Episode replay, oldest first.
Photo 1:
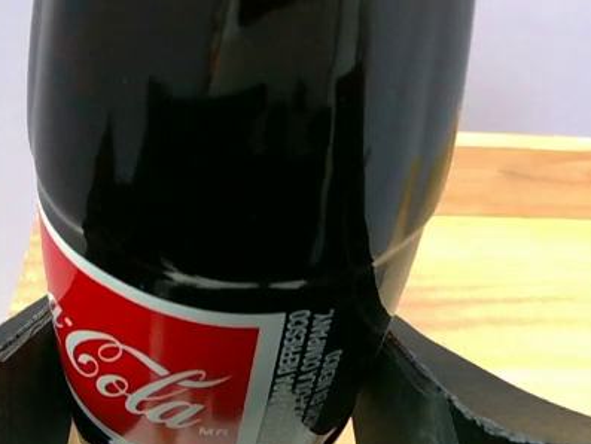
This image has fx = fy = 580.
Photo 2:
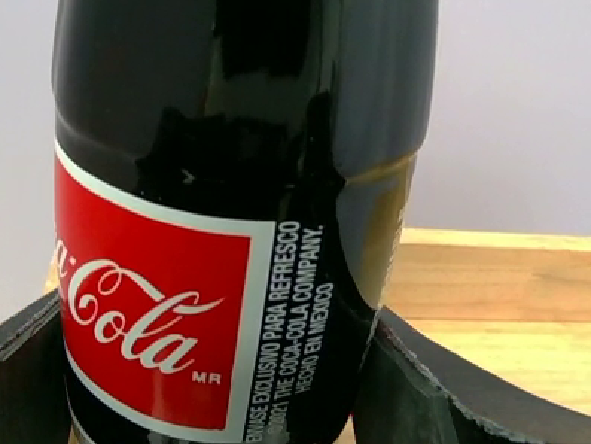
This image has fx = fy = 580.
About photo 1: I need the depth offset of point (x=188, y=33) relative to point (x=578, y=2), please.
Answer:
around -35.2 centimetres
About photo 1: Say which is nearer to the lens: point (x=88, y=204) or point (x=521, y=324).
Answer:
point (x=88, y=204)
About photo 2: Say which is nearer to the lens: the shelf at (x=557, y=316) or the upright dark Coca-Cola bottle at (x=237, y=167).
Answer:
the upright dark Coca-Cola bottle
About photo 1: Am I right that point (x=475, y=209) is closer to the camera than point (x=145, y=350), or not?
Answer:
no
